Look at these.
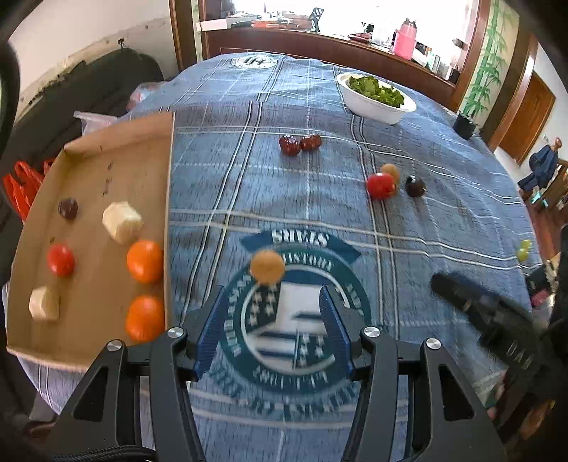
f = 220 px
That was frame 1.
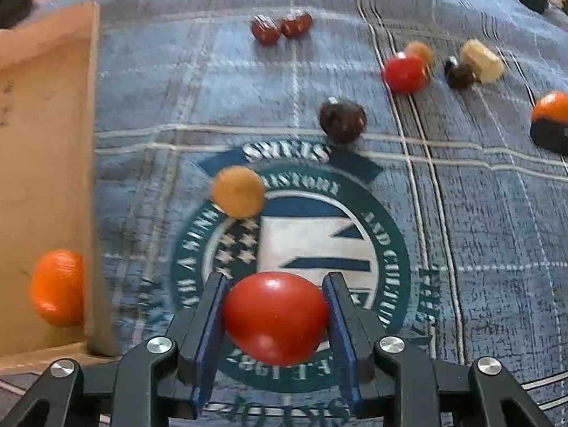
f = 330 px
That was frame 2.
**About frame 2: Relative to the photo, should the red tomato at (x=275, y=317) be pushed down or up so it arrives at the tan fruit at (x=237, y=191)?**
up

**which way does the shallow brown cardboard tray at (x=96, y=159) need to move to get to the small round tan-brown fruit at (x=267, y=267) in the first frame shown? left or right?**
right

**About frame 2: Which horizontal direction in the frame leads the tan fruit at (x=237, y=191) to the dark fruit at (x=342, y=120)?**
right

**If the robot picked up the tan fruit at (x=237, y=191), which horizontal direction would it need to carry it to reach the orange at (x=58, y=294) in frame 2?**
left

